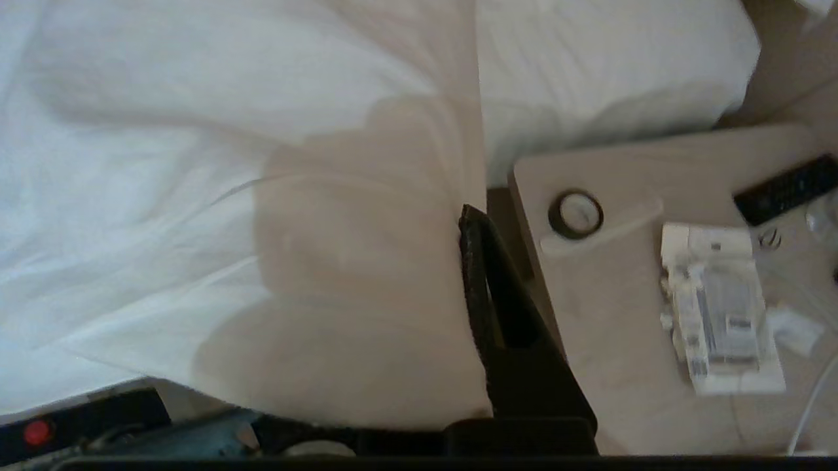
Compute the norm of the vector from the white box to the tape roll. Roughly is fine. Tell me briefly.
Going straight from the white box to the tape roll covers 19 centimetres.

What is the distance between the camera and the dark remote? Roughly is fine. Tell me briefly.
Relative to the camera, the dark remote sits at a depth of 54 centimetres.

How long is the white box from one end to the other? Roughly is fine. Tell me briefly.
At full length, the white box measures close to 19 centimetres.

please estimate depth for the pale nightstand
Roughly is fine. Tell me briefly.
The depth of the pale nightstand is 45 centimetres.

